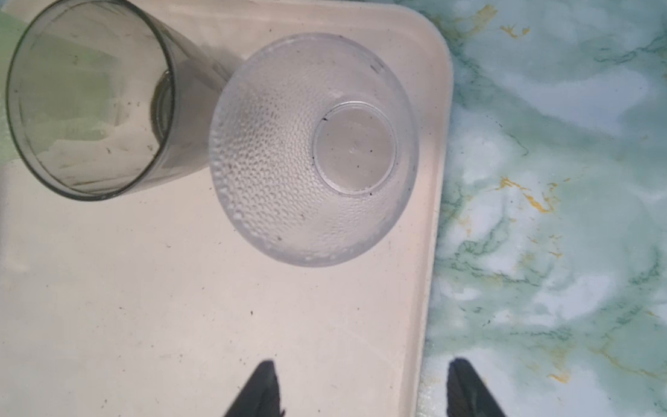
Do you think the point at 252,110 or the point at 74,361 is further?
the point at 74,361

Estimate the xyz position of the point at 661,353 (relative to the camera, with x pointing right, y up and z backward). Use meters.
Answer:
(0.155, -0.064, -0.192)

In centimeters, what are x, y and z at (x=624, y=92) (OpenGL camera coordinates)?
(13.9, 5.2, -17.9)

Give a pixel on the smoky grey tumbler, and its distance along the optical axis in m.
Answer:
(91,93), 0.192 m

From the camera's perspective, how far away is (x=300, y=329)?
9.07 inches

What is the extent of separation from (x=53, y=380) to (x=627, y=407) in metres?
0.32

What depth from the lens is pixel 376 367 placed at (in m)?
0.22

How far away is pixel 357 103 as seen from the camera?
0.20 m

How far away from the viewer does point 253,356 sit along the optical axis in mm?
239

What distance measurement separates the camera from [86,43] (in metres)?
0.17

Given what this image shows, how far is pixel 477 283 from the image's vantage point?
0.21 metres

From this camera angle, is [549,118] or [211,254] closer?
[549,118]

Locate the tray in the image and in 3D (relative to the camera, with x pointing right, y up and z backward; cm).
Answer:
(157, 332), at (-10.0, -6.5, -25.2)

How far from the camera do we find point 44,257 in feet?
0.87

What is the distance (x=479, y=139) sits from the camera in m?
0.20

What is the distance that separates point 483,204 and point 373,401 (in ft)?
0.37

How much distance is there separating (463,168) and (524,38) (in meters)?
0.07

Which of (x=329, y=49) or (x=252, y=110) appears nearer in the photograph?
(x=329, y=49)

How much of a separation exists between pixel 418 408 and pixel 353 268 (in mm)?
75
